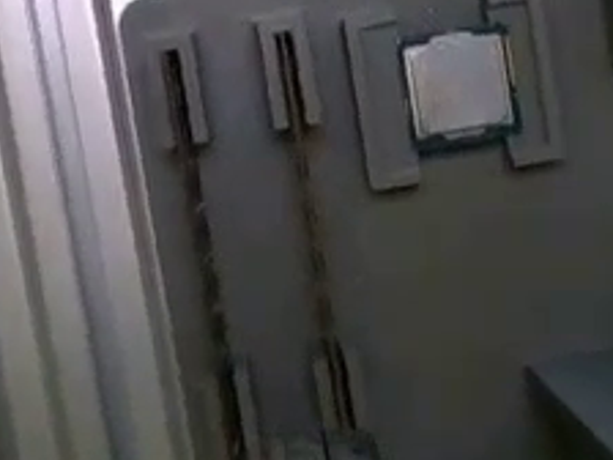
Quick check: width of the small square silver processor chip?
About 34 millimetres.

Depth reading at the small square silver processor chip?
About 349 millimetres.

